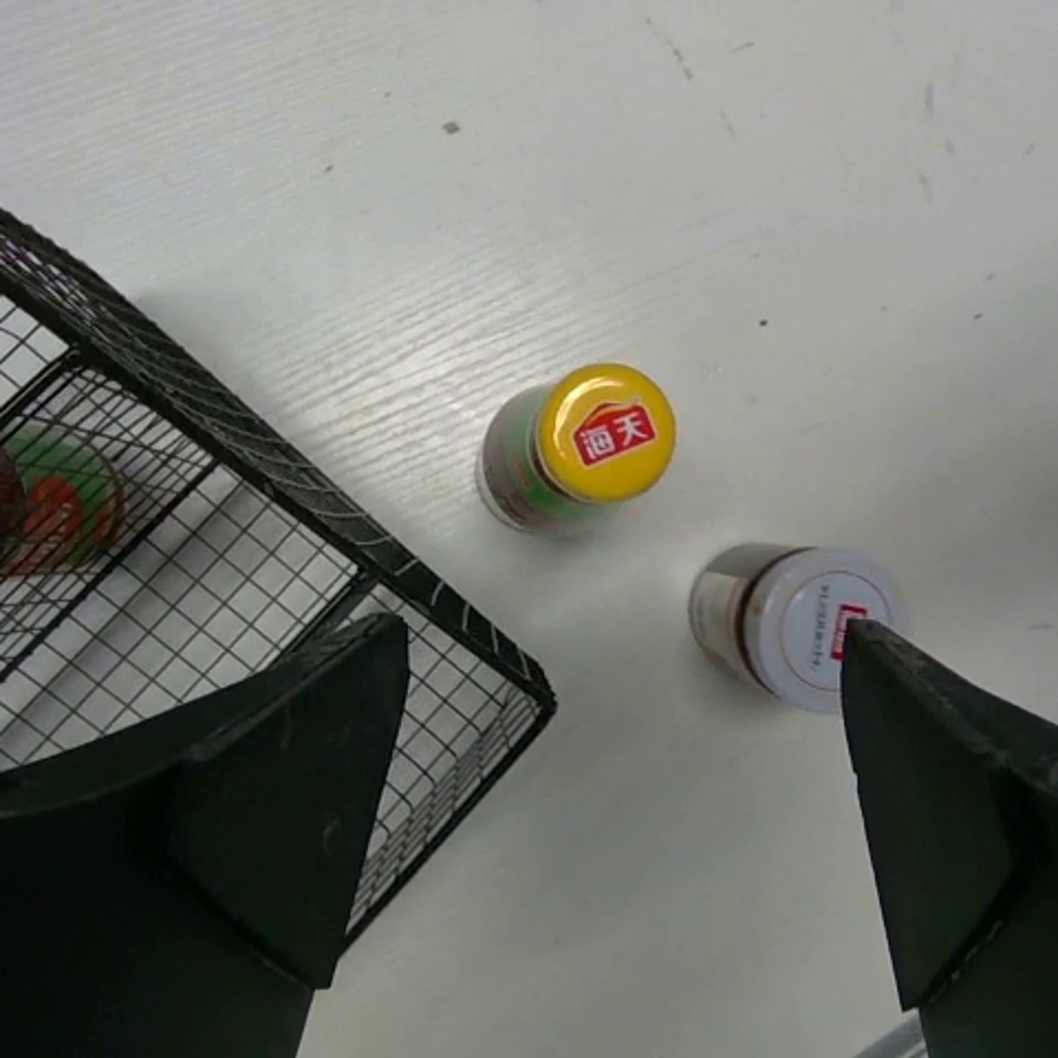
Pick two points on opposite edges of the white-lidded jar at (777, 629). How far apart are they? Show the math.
True size ≈ 6.1 cm
Edge pixels: (745, 679), (831, 548)
Size in pixels = √((831 − 745)² + (679 − 548)²) = 157 px
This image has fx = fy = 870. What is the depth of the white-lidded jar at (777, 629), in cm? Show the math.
Depth = focal length × true size / size in pixels = 870 × 6.1 / 157 = 33.8 cm
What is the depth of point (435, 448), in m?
0.380
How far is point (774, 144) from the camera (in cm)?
41.2
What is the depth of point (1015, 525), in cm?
44.2
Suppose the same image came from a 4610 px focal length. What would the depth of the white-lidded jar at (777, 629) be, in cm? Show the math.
Depth = focal length × true size / size in pixels = 4610 × 6.1 / 157 = 179.1 cm
